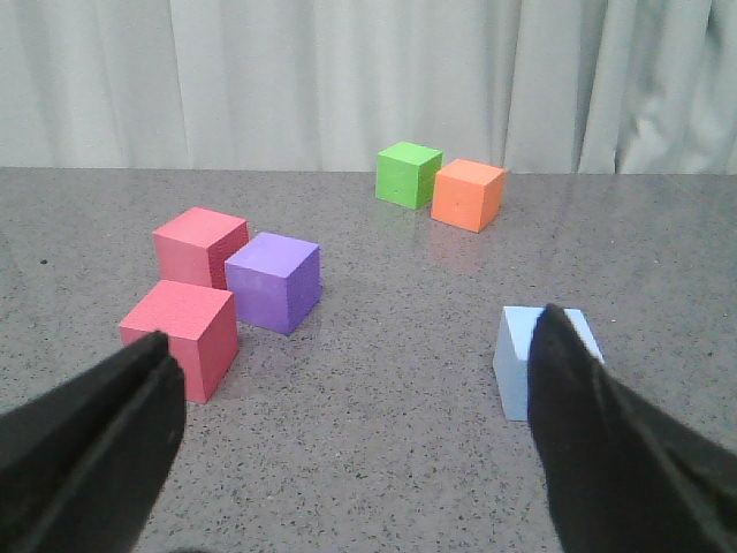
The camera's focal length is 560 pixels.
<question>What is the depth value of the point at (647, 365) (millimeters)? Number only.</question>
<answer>464</answer>
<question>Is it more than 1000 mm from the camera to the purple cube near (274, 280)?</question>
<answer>nope</answer>
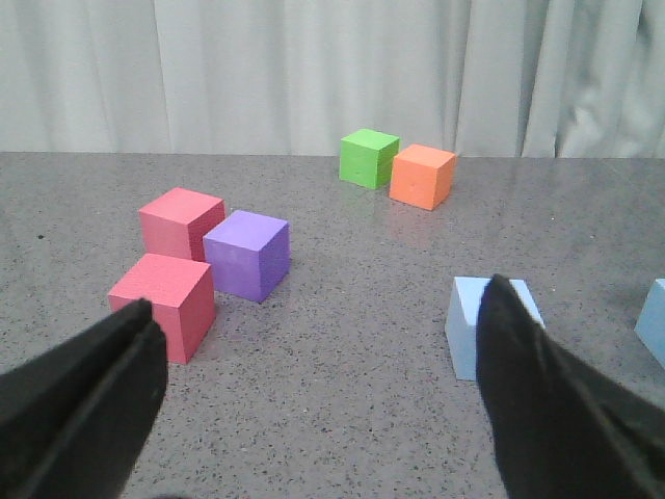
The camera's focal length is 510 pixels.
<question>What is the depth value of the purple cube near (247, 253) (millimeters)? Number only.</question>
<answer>459</answer>
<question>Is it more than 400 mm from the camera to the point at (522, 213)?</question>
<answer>yep</answer>
